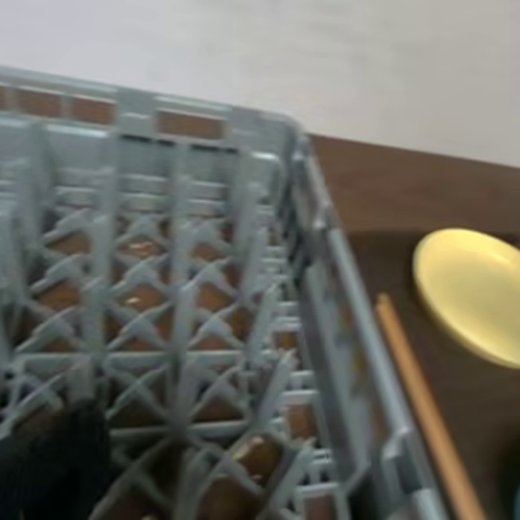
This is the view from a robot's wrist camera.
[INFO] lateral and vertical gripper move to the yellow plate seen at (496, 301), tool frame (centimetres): 18.1 to the right and 19.0 down
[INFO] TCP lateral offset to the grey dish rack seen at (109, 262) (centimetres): 17.0 to the left
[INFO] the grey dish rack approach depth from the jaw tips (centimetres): 25.3
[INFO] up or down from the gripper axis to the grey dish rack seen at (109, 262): down
